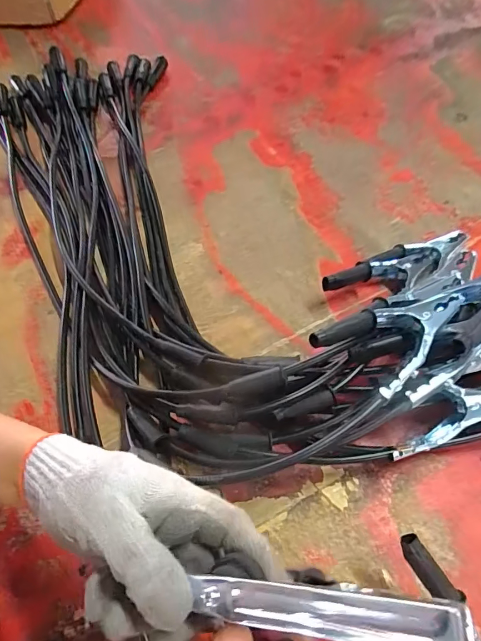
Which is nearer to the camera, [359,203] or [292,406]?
[292,406]

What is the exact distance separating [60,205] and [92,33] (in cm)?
54.1

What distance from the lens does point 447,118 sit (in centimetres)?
77.7

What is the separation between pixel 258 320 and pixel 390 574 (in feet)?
0.999

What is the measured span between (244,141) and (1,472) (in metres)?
0.628

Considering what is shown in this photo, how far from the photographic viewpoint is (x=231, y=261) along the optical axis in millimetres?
573

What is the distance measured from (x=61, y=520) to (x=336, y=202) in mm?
573

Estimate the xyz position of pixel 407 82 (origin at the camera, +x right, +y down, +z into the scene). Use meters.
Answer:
(0.283, -0.392, 0.846)

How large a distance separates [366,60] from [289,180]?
379mm

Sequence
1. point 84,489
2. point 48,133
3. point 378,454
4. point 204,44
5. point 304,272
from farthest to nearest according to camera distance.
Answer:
point 204,44, point 48,133, point 304,272, point 378,454, point 84,489

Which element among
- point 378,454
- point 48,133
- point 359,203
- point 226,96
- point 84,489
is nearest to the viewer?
point 84,489

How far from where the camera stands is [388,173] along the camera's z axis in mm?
682

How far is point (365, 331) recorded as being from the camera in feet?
1.289

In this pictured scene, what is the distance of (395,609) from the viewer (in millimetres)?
131

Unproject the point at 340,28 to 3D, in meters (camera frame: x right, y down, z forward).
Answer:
(0.191, -0.568, 0.998)

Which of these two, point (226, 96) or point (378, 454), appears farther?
point (226, 96)

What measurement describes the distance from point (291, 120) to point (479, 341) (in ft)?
1.725

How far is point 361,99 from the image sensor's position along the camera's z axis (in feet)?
2.682

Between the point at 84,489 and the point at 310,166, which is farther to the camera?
the point at 310,166

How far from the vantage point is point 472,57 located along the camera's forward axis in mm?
883

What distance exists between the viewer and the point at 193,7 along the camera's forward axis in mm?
1067

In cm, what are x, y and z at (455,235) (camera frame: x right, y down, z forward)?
(26.7, -9.2, 57.9)

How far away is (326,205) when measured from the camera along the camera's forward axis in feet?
2.109
